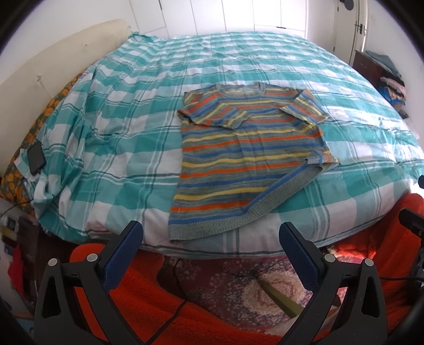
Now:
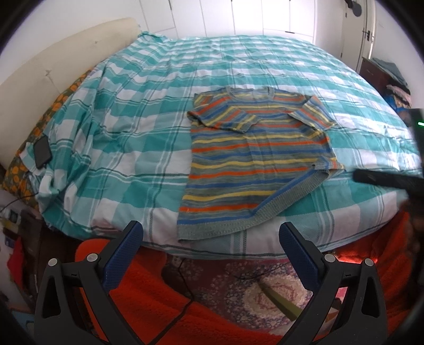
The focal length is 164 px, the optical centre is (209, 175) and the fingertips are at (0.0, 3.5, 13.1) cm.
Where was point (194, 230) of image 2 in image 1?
[185, 230]
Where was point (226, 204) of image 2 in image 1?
[217, 202]
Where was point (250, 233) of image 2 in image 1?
[243, 232]
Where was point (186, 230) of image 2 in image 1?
[178, 230]
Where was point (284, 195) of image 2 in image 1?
[277, 192]
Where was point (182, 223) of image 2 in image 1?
[173, 223]
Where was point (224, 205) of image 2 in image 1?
[215, 204]
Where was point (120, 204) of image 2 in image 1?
[113, 206]
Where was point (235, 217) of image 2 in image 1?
[227, 215]
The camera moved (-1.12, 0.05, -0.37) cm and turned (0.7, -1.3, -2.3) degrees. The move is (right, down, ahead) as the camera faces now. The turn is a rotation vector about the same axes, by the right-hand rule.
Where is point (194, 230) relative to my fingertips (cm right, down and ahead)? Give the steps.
Same point in image 1: (185, 230)
Lens distortion: small
With the camera's turn undone = (185, 230) rotated by (-0.7, 1.3, 2.3) degrees = (186, 231)
Parallax in x = 186 - 194 = -8 px, too small to triangulate
Estimated depth ≈ 26.1 cm
Right of the camera ≈ -2.5 cm
Down from the camera ≈ 9.2 cm
Offset = (right, down, depth) - fingertips = (-2.5, 9.2, 26.1) - (0.0, 3.5, 13.1) = (-2.5, 5.7, 13.0) cm
If I closed now, would that point be between the fingertips? no
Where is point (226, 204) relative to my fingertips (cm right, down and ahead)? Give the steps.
Same point in image 1: (217, 202)
Lens distortion: small
With the camera's turn undone = (217, 202) rotated by (-0.7, 1.3, 2.3) degrees = (220, 204)
Parallax in x = 220 - 226 = -6 px, too small to triangulate
Estimated depth ≈ 29.2 cm
Right of the camera = (x - centre x) * depth / focal length = (226 - 209) * 29.2 / 164 = 3.0 cm
Down from the camera = (y - centre y) * depth / focal length = (204 - 175) * 29.2 / 164 = 5.2 cm
Offset = (right, down, depth) - fingertips = (3.0, 5.2, 29.2) - (0.0, 3.5, 13.1) = (3.0, 1.7, 16.1) cm
If I closed now, would that point be between the fingertips? no
